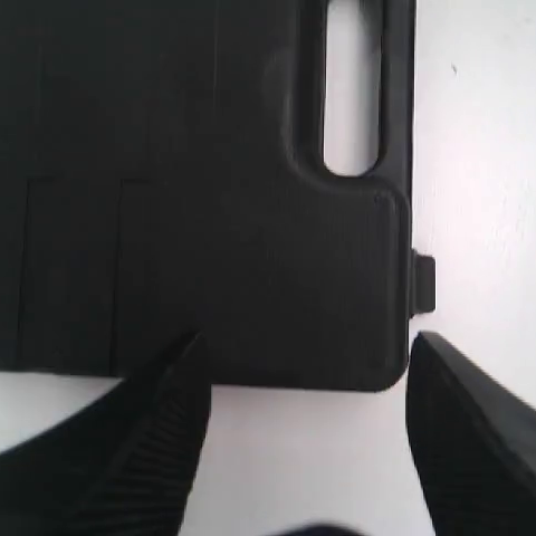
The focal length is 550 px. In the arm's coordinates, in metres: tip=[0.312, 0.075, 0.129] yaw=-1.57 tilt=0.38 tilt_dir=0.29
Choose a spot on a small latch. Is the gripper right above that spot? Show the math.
Small latch: pixel (426, 285)
Going straight down, the gripper lands at: (327, 337)
Gap right in the image: about 0.042 m
Gap up in the image: about 0.018 m
Image right, in the arm's axes = (cos(yaw), sin(yaw)) = (cos(-1.57), sin(-1.57)) = (0.001, -1.000)
Image up, in the arm's axes = (-sin(yaw), cos(yaw)) = (1.000, 0.001)
Move = gap right * image right + gap up * image up = 0.042 * (0.001, -1.000) + 0.018 * (1.000, 0.001) = (0.018, -0.042) m
New position = tip + move = (0.312, 0.075) + (0.018, -0.042) = (0.330, 0.033) m
Distance to move = sqrt(0.018^2 + (-0.042)^2) = 0.046 m
Lined up (within 0.02 m)? 0.046 >= 0.02, so no
